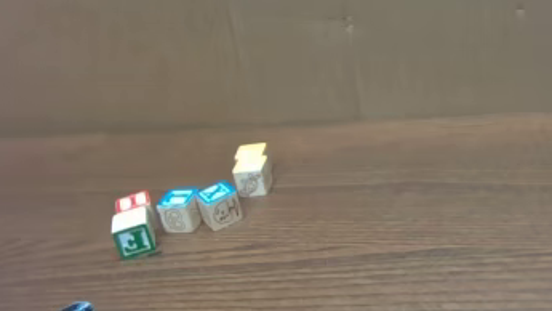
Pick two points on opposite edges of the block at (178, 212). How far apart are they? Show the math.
True size: about 4.0 cm
Endpoints: (176, 189), (181, 232)
Size in pixels = sqrt((181 - 176)^2 + (232 - 189)^2) = 43 px
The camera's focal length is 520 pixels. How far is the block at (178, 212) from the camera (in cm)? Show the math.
Distance = focal length * true size / size in pixels = 520 * 4.0 / 43 = 48.4 cm
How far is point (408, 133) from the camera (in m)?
0.599
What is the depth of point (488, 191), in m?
0.466
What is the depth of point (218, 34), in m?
0.650
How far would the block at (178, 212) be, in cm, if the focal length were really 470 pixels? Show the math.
Distance = focal length * true size / size in pixels = 470 * 4.0 / 43 = 43.7 cm
